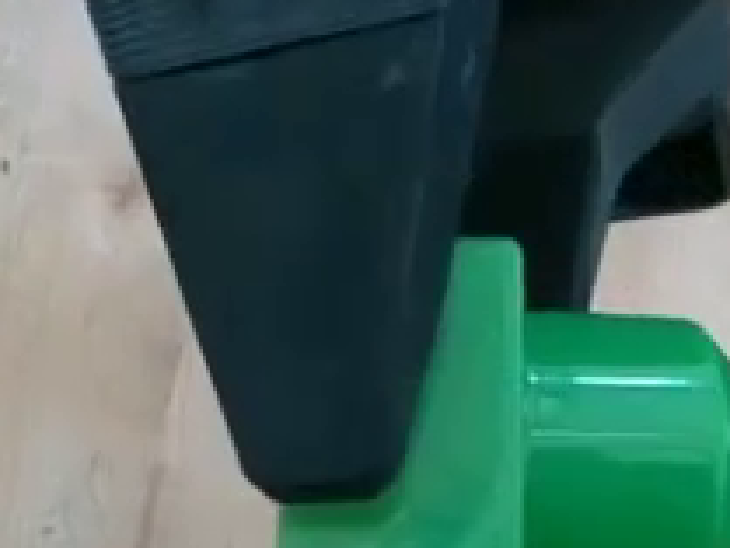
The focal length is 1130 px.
Operator: Okay, how far behind point 274,350 does point 253,497 sit?
1. 19.3 centimeters 2. 86.2 centimeters 3. 40.8 centimeters 4. 9.1 centimeters
Robot: 1. 19.3 centimeters
Operator: which one is more distant point 68,287 or point 455,305
1. point 455,305 2. point 68,287
Robot: 2. point 68,287
Operator: Which of these two is further from the camera: point 123,148, point 221,193?
1. point 221,193 2. point 123,148
Robot: 2. point 123,148
Operator: i need the depth for point 403,403
1. 9.0 centimeters 2. 5.1 centimeters
Robot: 1. 9.0 centimeters
Operator: Please determine how far apart point 455,305 and point 123,148 are.
1. 6.4 centimeters 2. 12.5 centimeters 3. 48.2 centimeters 4. 24.6 centimeters
Robot: 4. 24.6 centimeters
Operator: What distance is there between point 253,497 and point 403,403?
1. 46.7 centimeters 2. 30.4 centimeters 3. 19.8 centimeters
Robot: 3. 19.8 centimeters
